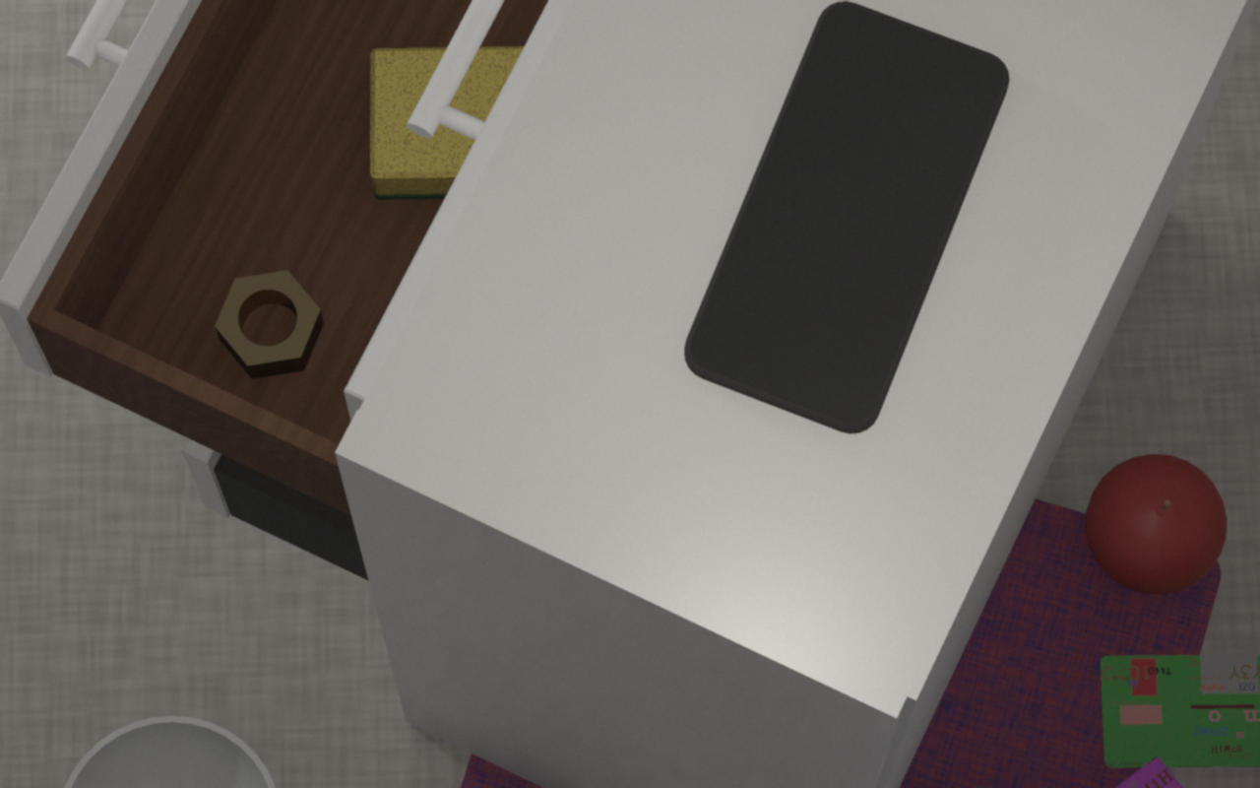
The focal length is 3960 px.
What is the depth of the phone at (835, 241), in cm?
149.6
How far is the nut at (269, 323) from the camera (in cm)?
163.7
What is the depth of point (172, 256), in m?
1.678
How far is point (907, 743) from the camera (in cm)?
157.8
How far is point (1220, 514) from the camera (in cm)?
186.2
